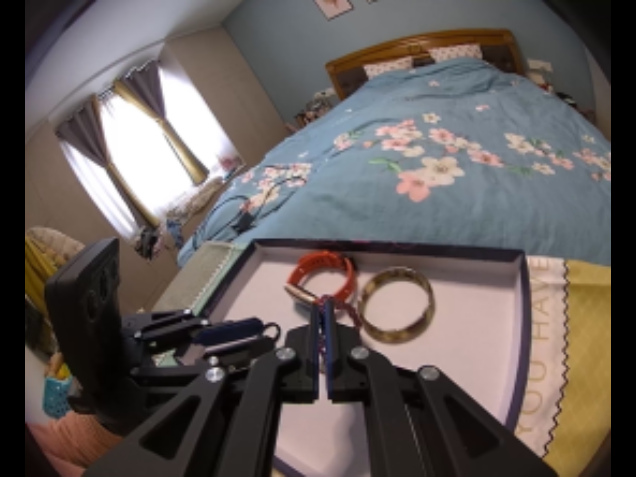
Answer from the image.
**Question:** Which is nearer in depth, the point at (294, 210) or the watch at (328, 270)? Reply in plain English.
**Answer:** The watch at (328, 270) is closer.

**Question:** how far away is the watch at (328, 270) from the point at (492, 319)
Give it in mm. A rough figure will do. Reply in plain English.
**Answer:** 160 mm

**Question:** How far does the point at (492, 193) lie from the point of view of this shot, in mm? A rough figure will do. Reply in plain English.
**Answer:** The point at (492, 193) sits about 277 mm away.

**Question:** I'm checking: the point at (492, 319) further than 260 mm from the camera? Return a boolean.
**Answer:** False

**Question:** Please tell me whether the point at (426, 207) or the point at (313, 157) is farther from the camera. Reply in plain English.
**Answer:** The point at (313, 157), it's more distant.

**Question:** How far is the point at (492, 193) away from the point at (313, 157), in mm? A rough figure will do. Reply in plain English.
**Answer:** It comes to 714 mm.

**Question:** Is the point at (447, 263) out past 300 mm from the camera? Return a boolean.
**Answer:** False

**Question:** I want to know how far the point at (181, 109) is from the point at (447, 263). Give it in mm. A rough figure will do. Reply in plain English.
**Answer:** 2841 mm or so.

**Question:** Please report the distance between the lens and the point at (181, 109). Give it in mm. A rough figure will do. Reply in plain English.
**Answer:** Approximately 1792 mm.

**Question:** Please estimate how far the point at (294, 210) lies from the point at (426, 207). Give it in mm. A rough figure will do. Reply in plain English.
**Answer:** Looks like 277 mm.

